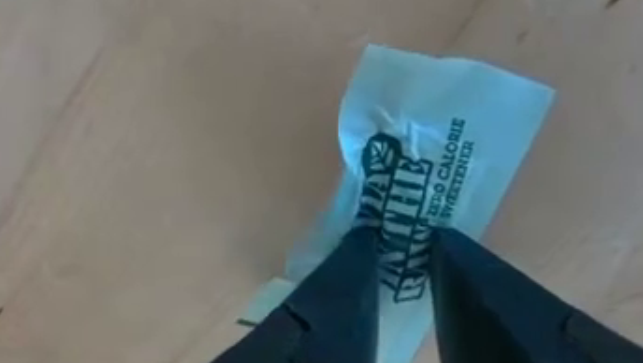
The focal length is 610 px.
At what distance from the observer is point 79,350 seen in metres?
0.12

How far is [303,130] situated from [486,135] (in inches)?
1.13

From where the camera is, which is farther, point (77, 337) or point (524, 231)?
point (77, 337)

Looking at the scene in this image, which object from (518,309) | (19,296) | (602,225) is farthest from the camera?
(19,296)

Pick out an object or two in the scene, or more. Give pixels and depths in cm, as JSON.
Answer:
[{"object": "sachet", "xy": [445, 173], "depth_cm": 9.2}, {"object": "desk", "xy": [6, 88], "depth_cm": 10.4}]

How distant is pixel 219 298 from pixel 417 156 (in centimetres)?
4.7

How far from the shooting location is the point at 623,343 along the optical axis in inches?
2.59

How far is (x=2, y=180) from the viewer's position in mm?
112

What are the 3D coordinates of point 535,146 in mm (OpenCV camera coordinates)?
(33, -5, 92)

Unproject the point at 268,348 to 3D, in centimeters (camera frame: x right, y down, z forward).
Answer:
(-0.6, 1.8, 6.5)

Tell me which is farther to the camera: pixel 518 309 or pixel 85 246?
pixel 85 246

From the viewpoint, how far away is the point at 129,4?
0.309 feet

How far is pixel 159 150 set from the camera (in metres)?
0.10

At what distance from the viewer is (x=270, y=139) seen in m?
0.10

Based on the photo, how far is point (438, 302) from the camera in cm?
9.8

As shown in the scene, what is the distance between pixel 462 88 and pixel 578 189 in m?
0.03

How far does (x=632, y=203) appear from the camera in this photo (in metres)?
0.09
